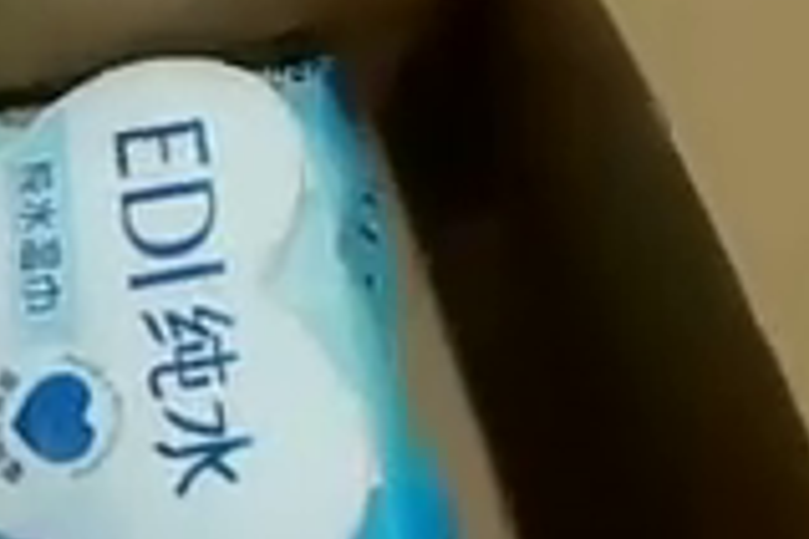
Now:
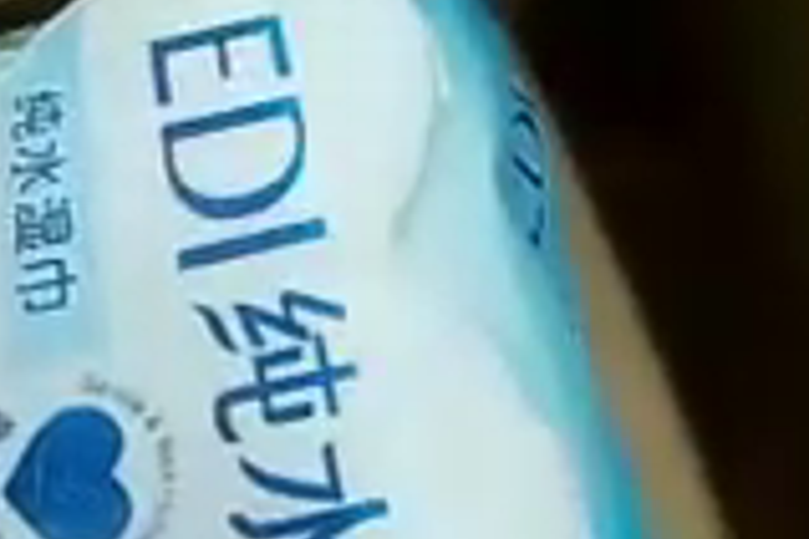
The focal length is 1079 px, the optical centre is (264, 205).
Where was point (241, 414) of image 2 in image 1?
[165, 381]
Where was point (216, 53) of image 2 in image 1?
[159, 144]
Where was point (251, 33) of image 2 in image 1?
[184, 131]
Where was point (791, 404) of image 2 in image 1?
[554, 412]
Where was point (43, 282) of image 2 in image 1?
[39, 292]
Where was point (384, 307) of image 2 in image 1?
[259, 319]
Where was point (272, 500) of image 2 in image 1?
[182, 434]
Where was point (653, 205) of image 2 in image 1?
[469, 262]
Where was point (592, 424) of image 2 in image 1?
[390, 408]
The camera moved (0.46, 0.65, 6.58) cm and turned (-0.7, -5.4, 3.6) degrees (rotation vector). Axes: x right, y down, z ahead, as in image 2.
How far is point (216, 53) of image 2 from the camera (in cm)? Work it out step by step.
Match in image 1: (159, 144)
Lens distortion: small
Corrected for the turn = (159, 144) rotated by (0.7, 5.4, -3.6) degrees = (257, 135)
Parallax in y = 135 - 53 = 82 px
Pixels from centre = 135 - 205 = -70 px
Depth = (focal length × move down - pixels from centre × move ahead) / parallax = (1079 × 0.65 - (-70) × 6.58) / 82 = (701.35 - (-460.6)) / 82 = 1161.95 / 82 = 14.2 cm
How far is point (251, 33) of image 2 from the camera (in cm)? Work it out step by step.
Match in image 1: (184, 131)
Lens distortion: small
Corrected for the turn = (184, 131) rotated by (0.7, 5.4, -3.6) degrees = (281, 120)
Parallax in y = 120 - 33 = 87 px
Pixels from centre = 120 - 205 = -85 px
Depth = (focal length × move down - pixels from centre × move ahead) / parallax = (1079 × 0.65 - (-85) × 6.58) / 87 = (701.35 - (-559.3)) / 87 = 1260.65 / 87 = 14.5 cm
